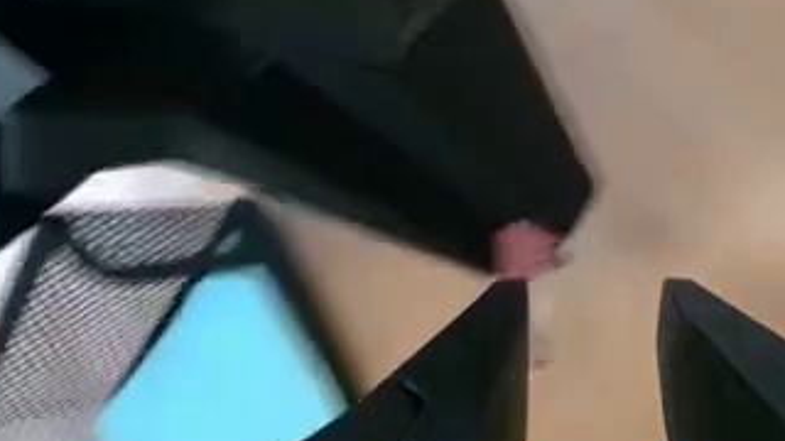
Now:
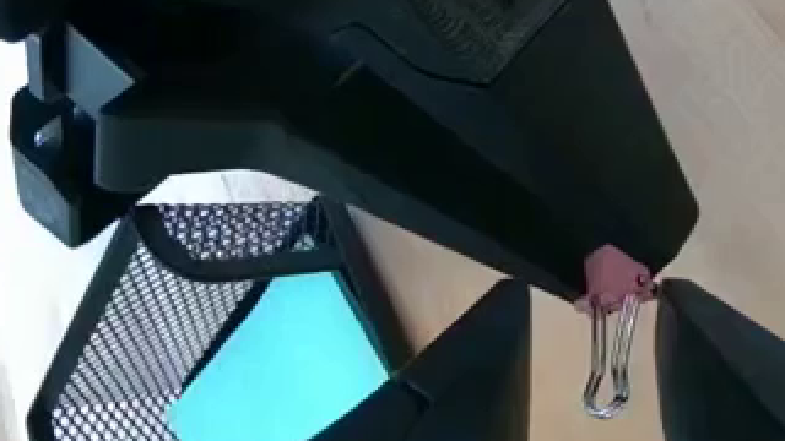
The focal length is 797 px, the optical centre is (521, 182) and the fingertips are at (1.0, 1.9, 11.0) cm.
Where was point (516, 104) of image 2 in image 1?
[419, 86]
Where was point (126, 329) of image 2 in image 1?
[46, 341]
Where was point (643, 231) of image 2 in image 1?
[546, 202]
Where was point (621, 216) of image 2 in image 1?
[527, 190]
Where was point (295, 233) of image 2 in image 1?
[217, 237]
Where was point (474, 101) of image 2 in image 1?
[379, 86]
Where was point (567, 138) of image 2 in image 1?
[467, 121]
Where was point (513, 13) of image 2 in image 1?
[412, 0]
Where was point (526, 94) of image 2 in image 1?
[428, 77]
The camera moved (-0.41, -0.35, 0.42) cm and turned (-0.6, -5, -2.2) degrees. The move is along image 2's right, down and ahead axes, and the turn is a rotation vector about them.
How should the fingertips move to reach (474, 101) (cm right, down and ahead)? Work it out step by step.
Same point in image 1: (379, 86)
Lens distortion: small
Corrected for the turn = (379, 86) rotated by (0.6, 5, 2.2) degrees = (454, 75)
Shift in y = 75 - 101 = -26 px
Pixels from centre = 75 - 182 = -107 px
Depth = (focal length * move down - pixels from centre * move ahead) / shift = (797 * (-0.35) - (-107) * 0.42) / (-26) = (-278.95 - (-44.94)) / (-26) = -234.01 / (-26) = 9.0 cm
Right of the camera = (x - centre x) * depth / focal length = (474 - 521) * 9.0 / 797 = -0.5 cm
Down from the camera = (y - centre y) * depth / focal length = (101 - 182) * 9.0 / 797 = -0.9 cm
From the fingertips = (right, down, depth) - fingertips = (-0.5, -0.9, 9.0) - (1.0, 1.9, 11.0) = (-1.5, -2.8, -2.0) cm
If I closed now, would that point be between the fingertips? no
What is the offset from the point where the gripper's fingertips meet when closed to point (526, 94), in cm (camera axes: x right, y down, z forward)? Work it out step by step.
Same point in image 1: (428, 77)
Lens distortion: small
Corrected for the turn = (428, 77) rotated by (0.6, 5, 2.2) degrees = (502, 67)
Shift in y = 67 - 94 = -27 px
Pixels from centre = 67 - 182 = -115 px
Depth = (focal length * move down - pixels from centre * move ahead) / shift = (797 * (-0.35) - (-115) * 0.42) / (-27) = (-278.95 - (-48.3)) / (-27) = -230.65 / (-27) = 8.5 cm
Right of the camera = (x - centre x) * depth / focal length = (526 - 521) * 8.5 / 797 = 0.1 cm
Down from the camera = (y - centre y) * depth / focal length = (94 - 182) * 8.5 / 797 = -0.9 cm
From the fingertips = (right, down, depth) - fingertips = (0.1, -0.9, 8.5) - (1.0, 1.9, 11.0) = (-0.9, -2.8, -2.5) cm
If I closed now, would that point be between the fingertips? no
